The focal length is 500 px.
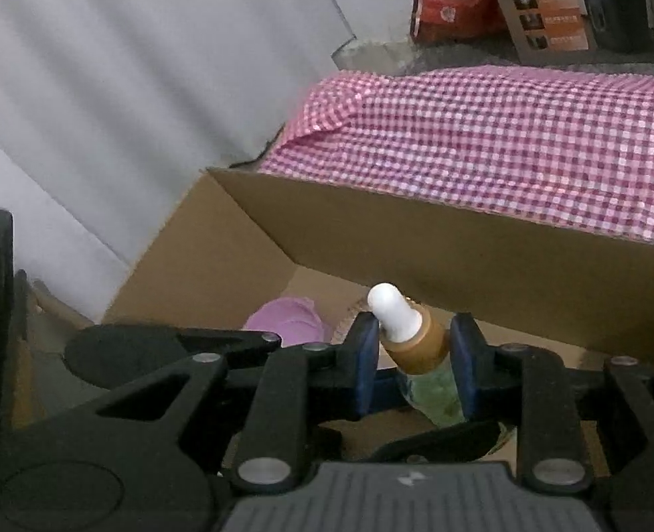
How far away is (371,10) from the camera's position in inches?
54.14

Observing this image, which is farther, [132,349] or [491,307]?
[491,307]

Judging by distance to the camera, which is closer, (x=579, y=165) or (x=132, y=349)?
(x=132, y=349)

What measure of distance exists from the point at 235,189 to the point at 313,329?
105mm

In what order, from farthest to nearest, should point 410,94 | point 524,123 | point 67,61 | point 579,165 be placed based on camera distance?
point 67,61 → point 410,94 → point 524,123 → point 579,165

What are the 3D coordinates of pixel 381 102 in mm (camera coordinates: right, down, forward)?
(46, -143, 419)

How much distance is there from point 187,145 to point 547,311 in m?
1.20

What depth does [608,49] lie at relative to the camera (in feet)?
2.98

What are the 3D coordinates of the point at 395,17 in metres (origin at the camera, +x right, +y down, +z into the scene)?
(0.186, -0.738, 1.351)

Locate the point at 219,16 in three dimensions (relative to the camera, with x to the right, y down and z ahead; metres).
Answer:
(-0.305, -0.639, 1.180)

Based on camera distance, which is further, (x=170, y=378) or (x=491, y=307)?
(x=491, y=307)

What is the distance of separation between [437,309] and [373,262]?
0.170 feet

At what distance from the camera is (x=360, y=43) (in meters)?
1.50

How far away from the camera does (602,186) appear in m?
0.28

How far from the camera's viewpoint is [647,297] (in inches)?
6.54

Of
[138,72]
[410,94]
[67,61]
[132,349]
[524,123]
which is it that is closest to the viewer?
[132,349]

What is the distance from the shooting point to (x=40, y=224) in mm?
1000

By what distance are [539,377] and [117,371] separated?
13.8cm

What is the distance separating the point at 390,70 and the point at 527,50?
42.0 centimetres

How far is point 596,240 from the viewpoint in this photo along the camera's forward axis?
0.16 metres

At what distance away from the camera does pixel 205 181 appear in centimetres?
32.2

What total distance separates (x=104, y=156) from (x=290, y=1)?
681mm

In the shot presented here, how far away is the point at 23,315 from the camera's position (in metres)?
0.82
